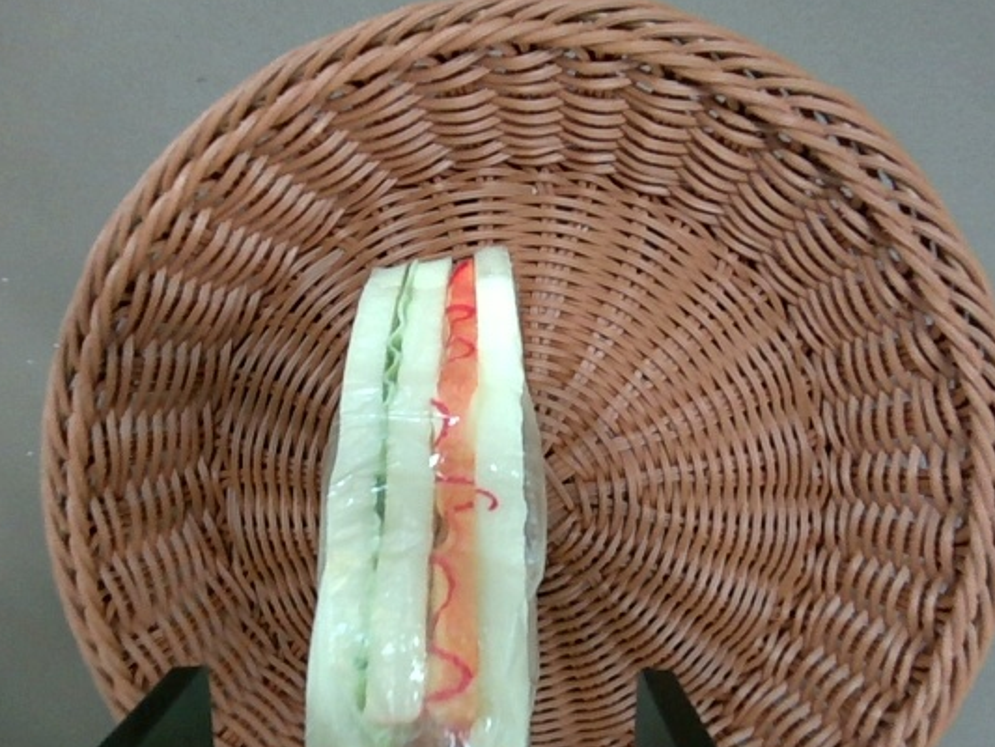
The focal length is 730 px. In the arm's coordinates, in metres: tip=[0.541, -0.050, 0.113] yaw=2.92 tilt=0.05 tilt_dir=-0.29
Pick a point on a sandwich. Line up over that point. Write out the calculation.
Sandwich: pixel (424, 551)
Where the gripper would land: (429, 680)
Error right in the image ≈ -0.002 m
Error up in the image ≈ 0.027 m
Image right, in the arm's axes = (cos(yaw), sin(yaw)) = (cos(2.92), sin(2.92)) = (-0.976, 0.220)
Image up, in the arm's axes = (-sin(yaw), cos(yaw)) = (-0.220, -0.976)
Move = error right × image right + error up × image up = -0.002 × (-0.976, 0.220) + 0.027 × (-0.220, -0.976) = (-0.004, -0.027) m
New position = tip + move = (0.541, -0.050) + (-0.004, -0.027) = (0.537, -0.077) m
Distance to move = √((-0.004)² + (-0.027)²) = 0.027 m
Already lined up (within 0.02 m)? 0.027 ≥ 0.02, so no
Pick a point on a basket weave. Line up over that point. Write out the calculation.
Basket weave: pixel (760, 458)
Where the gripper would land: (429, 680)
Error right in the image ≈ 0.104 m
Error up in the image ≈ 0.033 m
Image right, in the arm's axes = (cos(yaw), sin(yaw)) = (cos(2.92), sin(2.92)) = (-0.976, 0.220)
Image up, in the arm's axes = (-sin(yaw), cos(yaw)) = (-0.220, -0.976)
Move = error right × image right + error up × image up = 0.104 × (-0.976, 0.220) + 0.033 × (-0.220, -0.976) = (-0.109, -0.009) m
New position = tip + move = (0.541, -0.050) + (-0.109, -0.009) = (0.432, -0.059) m
Distance to move = √((-0.109)² + (-0.009)²) = 0.109 m
Already lined up (within 0.02 m)? 0.109 ≥ 0.02, so no
